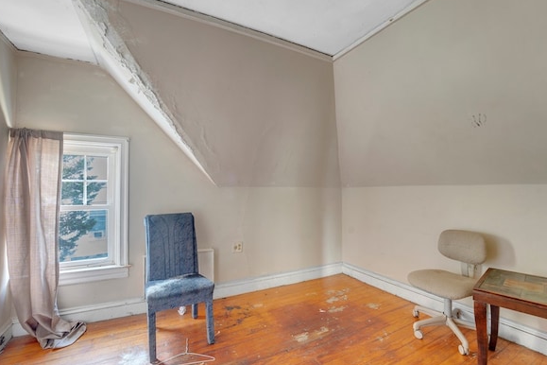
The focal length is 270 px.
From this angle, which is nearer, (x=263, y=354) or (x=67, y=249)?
(x=263, y=354)

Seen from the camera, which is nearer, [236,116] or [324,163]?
[236,116]

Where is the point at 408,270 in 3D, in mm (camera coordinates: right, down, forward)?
(1431, 932, 2890)

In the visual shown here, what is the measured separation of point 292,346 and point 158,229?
1442 millimetres

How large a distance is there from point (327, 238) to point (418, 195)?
50.1 inches

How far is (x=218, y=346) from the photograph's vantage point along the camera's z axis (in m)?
2.04

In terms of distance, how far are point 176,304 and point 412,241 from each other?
2.35 meters

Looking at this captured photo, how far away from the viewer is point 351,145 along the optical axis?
10.0 ft

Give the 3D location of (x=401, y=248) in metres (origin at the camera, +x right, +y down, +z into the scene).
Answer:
(1.39, 0.71, 2.98)

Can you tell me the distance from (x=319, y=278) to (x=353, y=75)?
8.05ft

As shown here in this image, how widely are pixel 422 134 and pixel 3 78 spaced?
3335mm

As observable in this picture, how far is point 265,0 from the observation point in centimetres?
172

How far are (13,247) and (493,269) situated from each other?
3.54m

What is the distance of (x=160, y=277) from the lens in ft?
7.54

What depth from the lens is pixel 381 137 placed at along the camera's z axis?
271 cm

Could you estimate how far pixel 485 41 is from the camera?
1.66 m

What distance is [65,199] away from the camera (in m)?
2.38

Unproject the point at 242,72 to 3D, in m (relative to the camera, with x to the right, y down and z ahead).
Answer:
(-0.25, -0.90, 2.22)

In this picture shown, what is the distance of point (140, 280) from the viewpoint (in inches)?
101

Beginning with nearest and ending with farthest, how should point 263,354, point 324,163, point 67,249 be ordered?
point 263,354 < point 67,249 < point 324,163

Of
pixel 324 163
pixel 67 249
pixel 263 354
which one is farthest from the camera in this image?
pixel 324 163

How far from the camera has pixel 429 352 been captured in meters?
1.96
